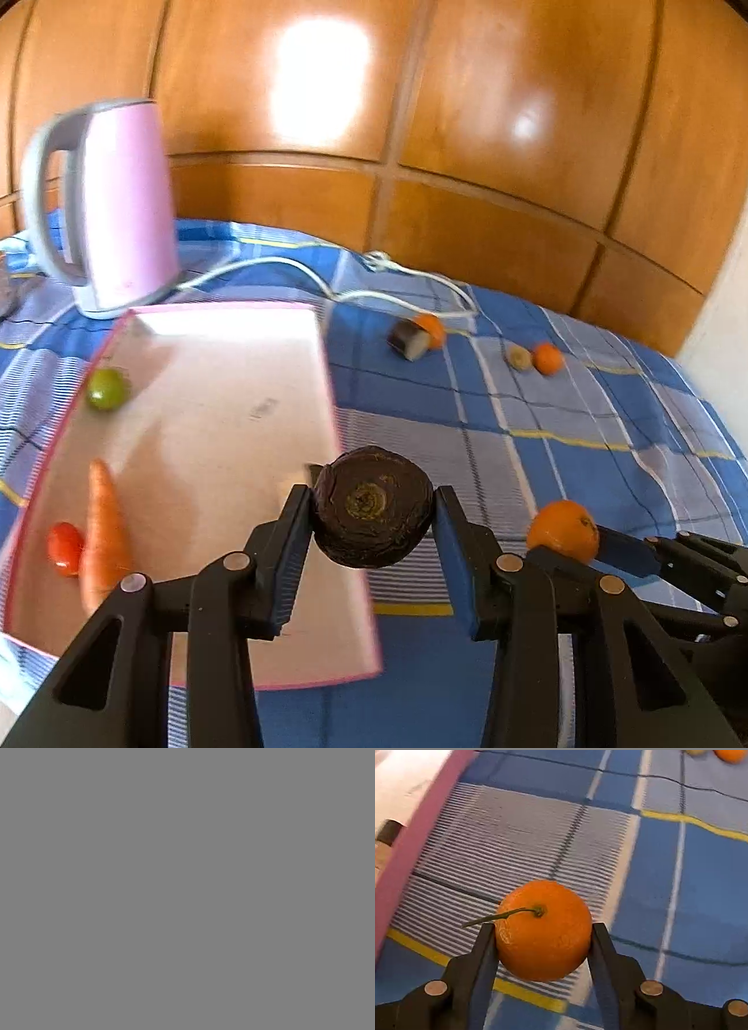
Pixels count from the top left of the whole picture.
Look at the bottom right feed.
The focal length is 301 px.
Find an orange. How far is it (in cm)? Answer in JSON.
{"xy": [544, 936], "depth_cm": 9.9}
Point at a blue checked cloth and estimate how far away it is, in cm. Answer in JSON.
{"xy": [744, 862], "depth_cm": 18.1}
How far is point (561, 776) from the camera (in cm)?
26.1
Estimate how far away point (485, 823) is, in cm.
23.0
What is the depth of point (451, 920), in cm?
17.6
